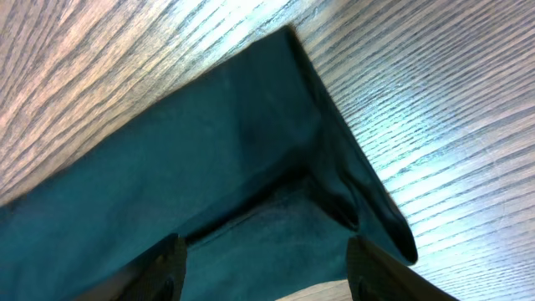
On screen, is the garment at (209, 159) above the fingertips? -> Yes.
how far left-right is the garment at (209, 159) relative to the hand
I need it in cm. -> From here, 3.4 cm to the left.
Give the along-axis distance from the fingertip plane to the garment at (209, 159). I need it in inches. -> Around 3.0 in forward.
